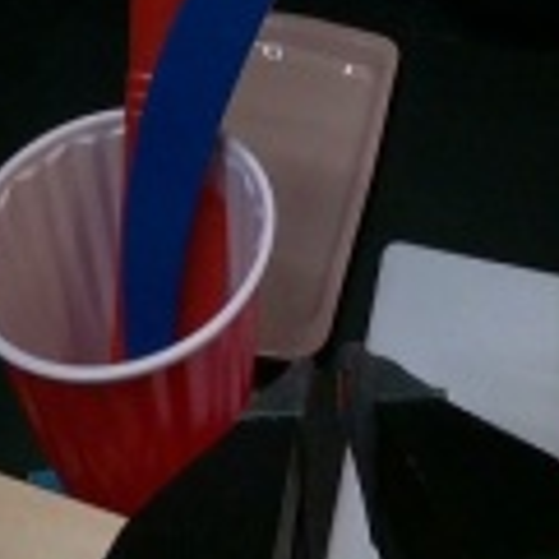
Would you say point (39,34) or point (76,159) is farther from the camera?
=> Point (39,34).
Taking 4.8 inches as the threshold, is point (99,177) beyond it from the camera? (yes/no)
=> Yes.
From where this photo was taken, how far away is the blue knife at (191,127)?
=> Its depth is about 9.1 inches.
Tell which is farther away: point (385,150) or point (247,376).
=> point (385,150)
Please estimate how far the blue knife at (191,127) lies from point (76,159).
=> Approximately 1.7 inches.
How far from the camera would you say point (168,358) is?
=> Approximately 7.5 inches.
